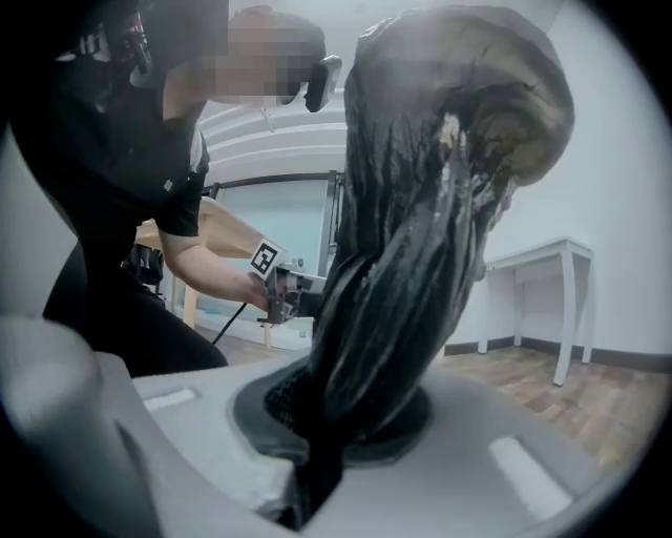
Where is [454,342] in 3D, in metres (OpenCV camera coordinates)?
(0.976, 0.613, 1.073)

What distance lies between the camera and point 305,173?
5.756 ft

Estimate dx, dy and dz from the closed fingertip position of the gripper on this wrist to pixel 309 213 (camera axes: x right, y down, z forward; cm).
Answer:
(-30.6, -66.8, 160.1)

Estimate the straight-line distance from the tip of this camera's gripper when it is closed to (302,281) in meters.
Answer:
0.18

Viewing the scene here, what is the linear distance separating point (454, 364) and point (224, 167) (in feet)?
10.11

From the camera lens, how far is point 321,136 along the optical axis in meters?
1.37

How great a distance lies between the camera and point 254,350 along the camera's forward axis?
3.366 ft

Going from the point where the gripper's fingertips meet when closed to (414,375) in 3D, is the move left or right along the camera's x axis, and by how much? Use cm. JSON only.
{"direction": "right", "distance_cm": 4.3}

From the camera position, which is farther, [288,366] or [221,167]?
[221,167]

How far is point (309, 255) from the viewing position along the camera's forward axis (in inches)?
63.27

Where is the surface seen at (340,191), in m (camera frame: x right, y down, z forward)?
(0.043, -0.897, 1.738)

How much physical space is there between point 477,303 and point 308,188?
6.987 ft

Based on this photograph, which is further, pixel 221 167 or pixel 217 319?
pixel 221 167

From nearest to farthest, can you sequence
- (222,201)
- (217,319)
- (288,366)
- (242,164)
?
(288,366)
(217,319)
(242,164)
(222,201)

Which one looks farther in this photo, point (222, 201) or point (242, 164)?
point (222, 201)

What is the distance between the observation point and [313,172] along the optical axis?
1.72 m

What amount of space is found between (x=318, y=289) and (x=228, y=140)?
2.25 metres

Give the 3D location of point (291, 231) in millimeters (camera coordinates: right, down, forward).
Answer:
(-505, -408, 1687)

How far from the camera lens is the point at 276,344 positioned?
3.941 ft

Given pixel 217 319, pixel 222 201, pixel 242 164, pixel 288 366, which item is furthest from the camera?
pixel 222 201

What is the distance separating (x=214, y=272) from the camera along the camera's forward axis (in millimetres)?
262

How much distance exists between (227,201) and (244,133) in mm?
938

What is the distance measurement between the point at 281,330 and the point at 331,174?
5.705 feet

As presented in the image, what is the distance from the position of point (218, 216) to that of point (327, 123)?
145.1 cm

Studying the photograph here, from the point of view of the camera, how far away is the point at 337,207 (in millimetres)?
1683

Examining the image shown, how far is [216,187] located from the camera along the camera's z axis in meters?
1.84

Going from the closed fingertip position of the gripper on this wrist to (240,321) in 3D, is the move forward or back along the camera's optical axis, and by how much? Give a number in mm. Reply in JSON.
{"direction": "forward", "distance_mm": 1289}
